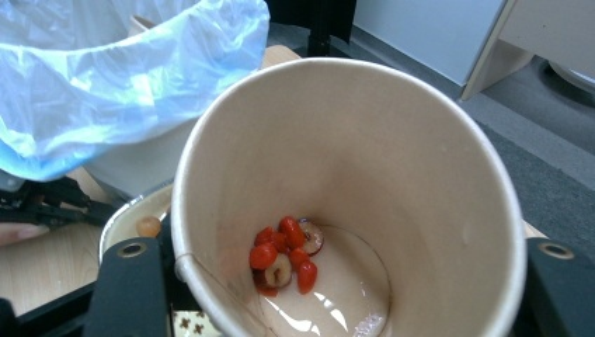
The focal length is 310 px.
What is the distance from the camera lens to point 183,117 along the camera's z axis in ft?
0.78

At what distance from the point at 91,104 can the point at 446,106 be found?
21.9cm

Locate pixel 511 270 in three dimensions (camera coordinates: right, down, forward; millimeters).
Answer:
(43, 21, 61)

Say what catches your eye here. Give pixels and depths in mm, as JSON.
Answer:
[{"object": "cup", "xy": [393, 141], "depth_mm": 109}]

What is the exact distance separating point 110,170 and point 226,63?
0.16m

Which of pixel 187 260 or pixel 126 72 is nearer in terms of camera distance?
pixel 187 260

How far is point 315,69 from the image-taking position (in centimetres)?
9.7

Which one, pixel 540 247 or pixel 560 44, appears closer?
pixel 540 247

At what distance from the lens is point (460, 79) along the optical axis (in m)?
1.46

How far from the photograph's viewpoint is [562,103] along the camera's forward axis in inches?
58.18

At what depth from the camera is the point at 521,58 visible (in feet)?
5.16

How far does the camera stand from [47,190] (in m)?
0.31

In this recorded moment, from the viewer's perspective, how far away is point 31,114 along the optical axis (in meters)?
0.21

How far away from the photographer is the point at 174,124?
23.5 cm

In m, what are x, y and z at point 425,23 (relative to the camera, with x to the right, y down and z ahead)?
(0.624, -0.701, 1.464)

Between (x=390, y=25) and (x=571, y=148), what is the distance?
1.01m

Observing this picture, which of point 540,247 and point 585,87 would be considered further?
point 585,87

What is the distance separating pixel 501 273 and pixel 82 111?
0.25 meters
